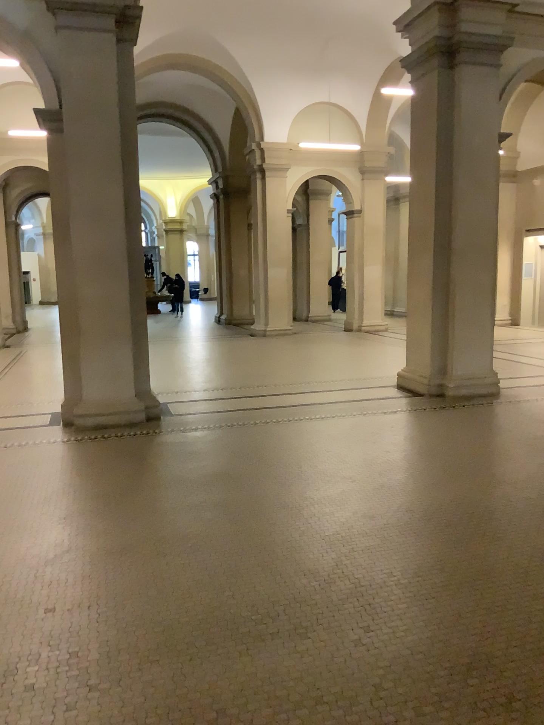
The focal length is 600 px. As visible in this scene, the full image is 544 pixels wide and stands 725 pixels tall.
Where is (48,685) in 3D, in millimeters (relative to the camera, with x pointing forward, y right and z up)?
(2273, -842, -1251)

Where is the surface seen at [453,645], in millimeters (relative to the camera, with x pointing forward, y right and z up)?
(2469, 749, -1196)

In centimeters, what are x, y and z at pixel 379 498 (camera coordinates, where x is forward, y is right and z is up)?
(407, 74, -97)

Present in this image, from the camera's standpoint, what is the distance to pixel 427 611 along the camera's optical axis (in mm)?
2709

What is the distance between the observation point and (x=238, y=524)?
371cm

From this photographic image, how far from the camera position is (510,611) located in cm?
270

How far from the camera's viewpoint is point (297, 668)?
234 centimetres

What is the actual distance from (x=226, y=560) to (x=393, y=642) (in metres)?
1.06

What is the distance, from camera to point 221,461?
16.1ft

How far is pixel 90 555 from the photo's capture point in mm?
3332

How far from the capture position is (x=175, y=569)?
3.15m

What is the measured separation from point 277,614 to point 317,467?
2.07 metres

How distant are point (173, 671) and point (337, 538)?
138 centimetres

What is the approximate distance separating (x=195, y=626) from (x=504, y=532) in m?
1.90

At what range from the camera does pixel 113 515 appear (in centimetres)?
387

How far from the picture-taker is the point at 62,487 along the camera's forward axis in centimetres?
440
